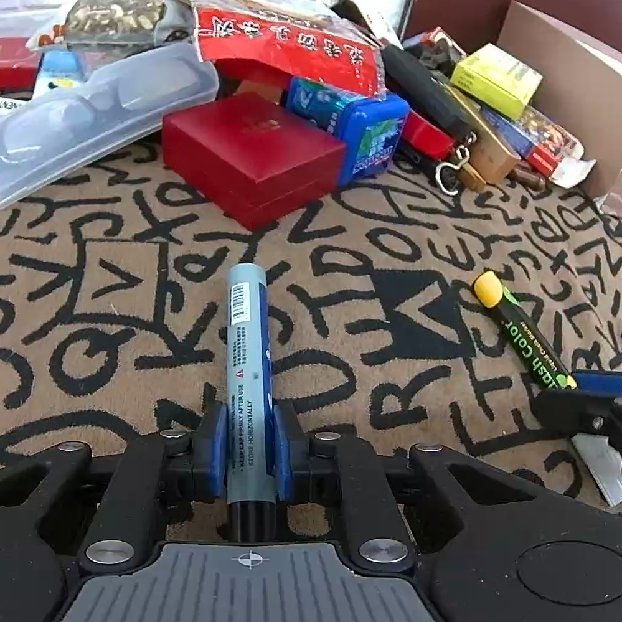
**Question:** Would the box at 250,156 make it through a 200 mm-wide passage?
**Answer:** Yes.

